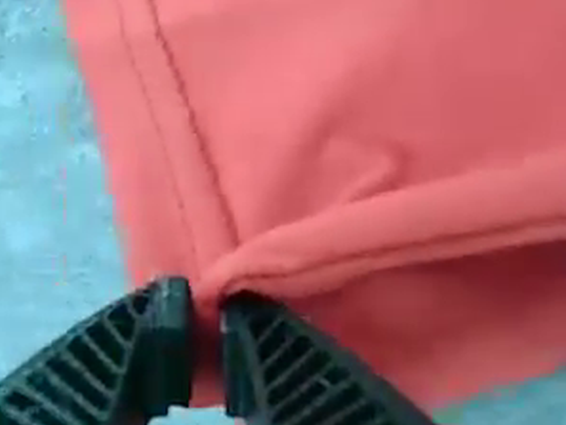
Of the two, pixel (44, 256) and pixel (279, 61), the one nearest the camera is pixel (279, 61).
Between pixel (446, 20) and pixel (69, 90), the distance is 3.0 inches.
Pixel (44, 256) lies at a distance from pixel (174, 336) of about 2.6 inches.
Pixel (174, 336) has a depth from the camera of 4.7 inches.
In this image, the depth of pixel (29, 42) is roughly 6.8 inches.
From the lens, pixel (492, 111) is about 5.2 inches away.
The Euclidean distance from pixel (29, 42) to pixel (279, 61) measures 2.4 inches.
The camera is separated from pixel (69, 90) by 6.7 inches.
